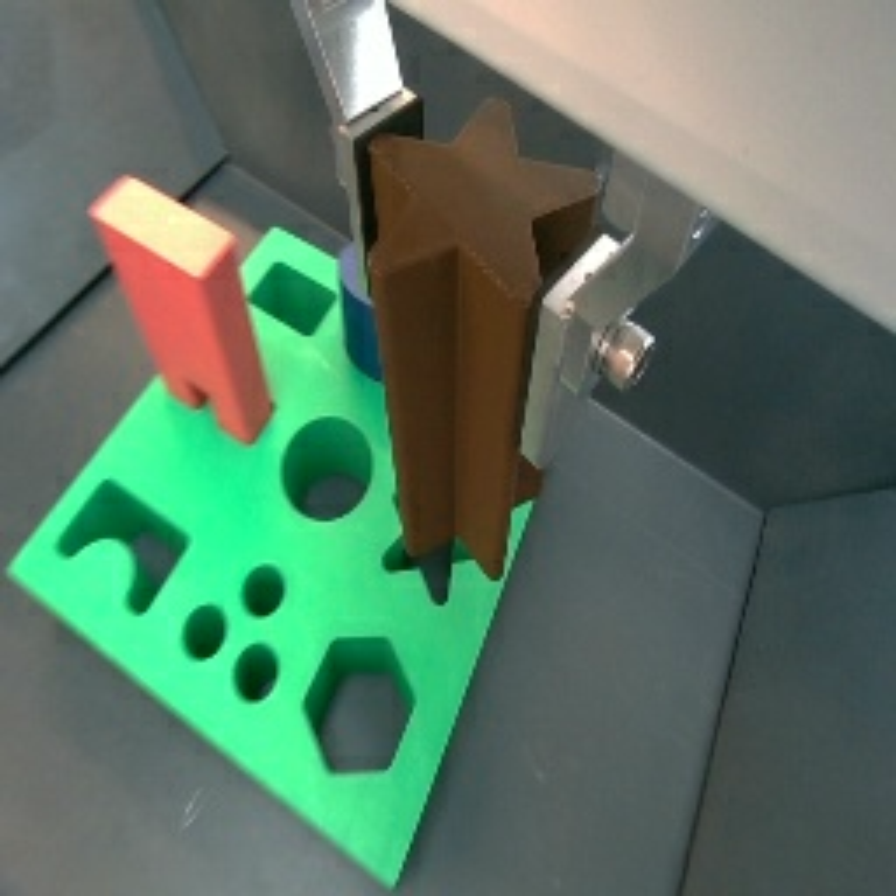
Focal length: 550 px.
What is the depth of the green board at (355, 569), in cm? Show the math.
Actual span ≈ 22.8 cm
Edge pixels: (141, 396), (475, 667)
Span in the image = sqrt((475 - 141)^2 + (667 - 396)^2) = 430 px
Distance from the camera = focal length * actual span / span in the image = 550 * 22.8 / 430 = 29.2 cm
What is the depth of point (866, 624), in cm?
29.1
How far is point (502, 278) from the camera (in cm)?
11.0
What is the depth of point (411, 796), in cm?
24.7
